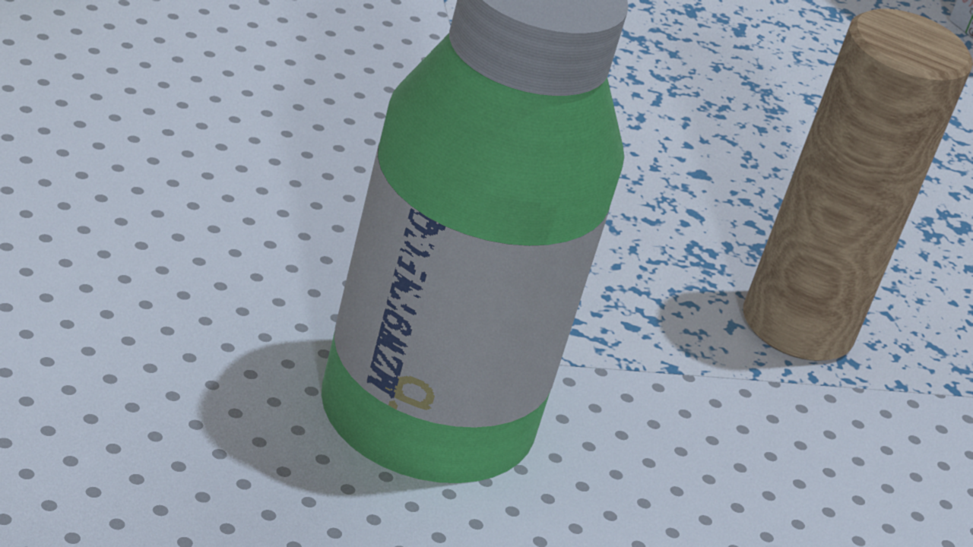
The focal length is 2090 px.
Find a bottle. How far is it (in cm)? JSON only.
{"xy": [477, 238], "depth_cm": 37.7}
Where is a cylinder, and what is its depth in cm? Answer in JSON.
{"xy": [856, 182], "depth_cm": 44.4}
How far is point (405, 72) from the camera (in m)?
0.534
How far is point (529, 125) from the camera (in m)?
0.370
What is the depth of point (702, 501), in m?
0.426
